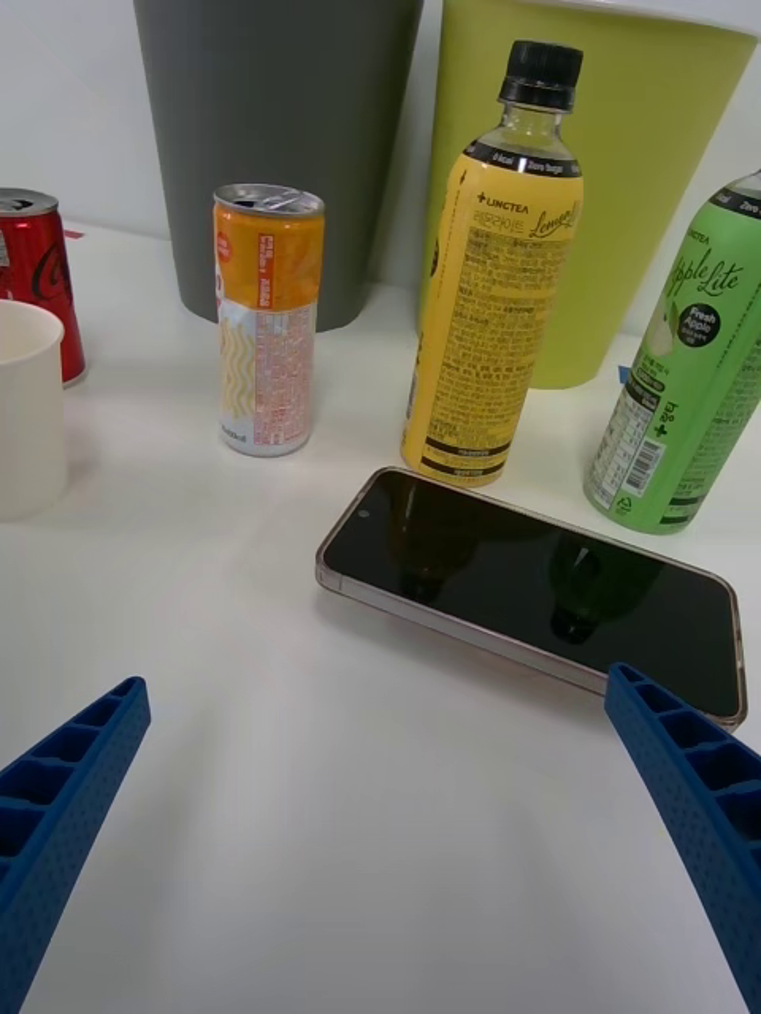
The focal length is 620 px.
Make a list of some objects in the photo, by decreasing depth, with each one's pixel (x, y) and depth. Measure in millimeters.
1. dark gray bin: [305, 94], 383 mm
2. lime green bin: [658, 78], 347 mm
3. red soda can: [34, 262], 333 mm
4. green plastic bottle: [692, 388], 292 mm
5. orange beverage can: [268, 238], 280 mm
6. yellow plastic bottle: [512, 206], 263 mm
7. black smartphone: [554, 598], 241 mm

